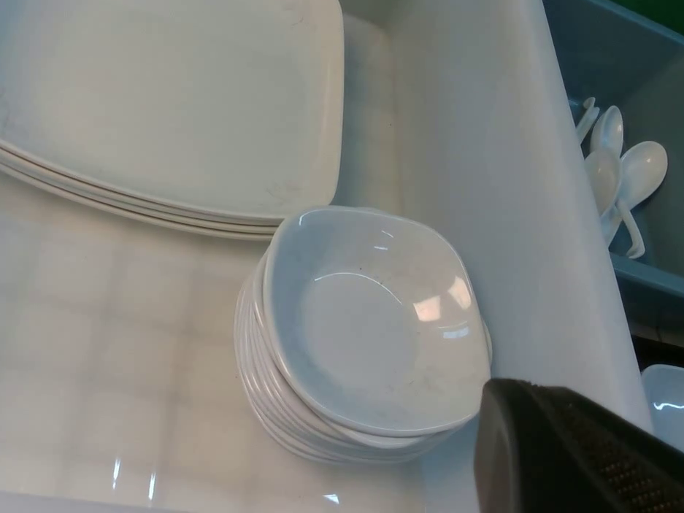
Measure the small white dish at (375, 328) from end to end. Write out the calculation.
Actual span ≈ 12.4 cm
Edges: (362, 210), (387, 436)
Span in pixels = √((387 − 362)² + (436 − 210)²) = 227 px
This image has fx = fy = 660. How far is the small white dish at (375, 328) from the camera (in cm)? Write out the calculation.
Distance = focal length × actual span ÷ span in pixels = 660 × 12.4 ÷ 227 = 36.1 cm
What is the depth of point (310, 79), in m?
0.471
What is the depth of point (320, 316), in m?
0.352
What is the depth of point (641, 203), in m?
0.608
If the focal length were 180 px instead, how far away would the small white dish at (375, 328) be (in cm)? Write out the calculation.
Distance = focal length × actual span ÷ span in pixels = 180 × 12.4 ÷ 227 = 9.8 cm
